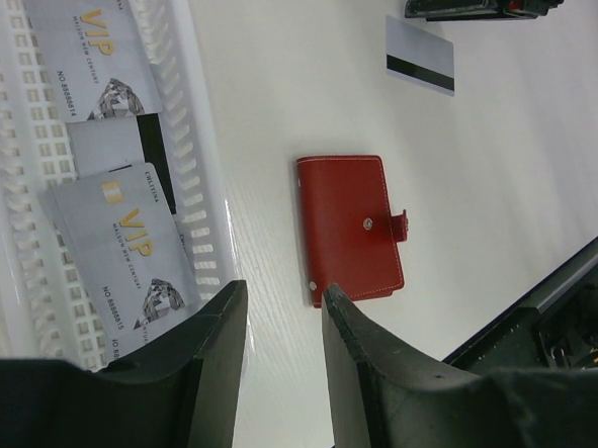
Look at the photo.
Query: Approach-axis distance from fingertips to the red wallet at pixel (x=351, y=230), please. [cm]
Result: 11.0
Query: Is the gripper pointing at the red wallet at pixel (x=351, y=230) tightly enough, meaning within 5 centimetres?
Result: No
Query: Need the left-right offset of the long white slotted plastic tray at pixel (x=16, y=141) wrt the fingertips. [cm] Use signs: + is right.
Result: -13.5
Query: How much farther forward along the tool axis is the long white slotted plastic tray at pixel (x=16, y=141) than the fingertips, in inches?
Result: 3.3
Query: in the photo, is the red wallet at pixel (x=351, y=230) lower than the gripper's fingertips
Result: No
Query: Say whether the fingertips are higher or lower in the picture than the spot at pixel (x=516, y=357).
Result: Higher
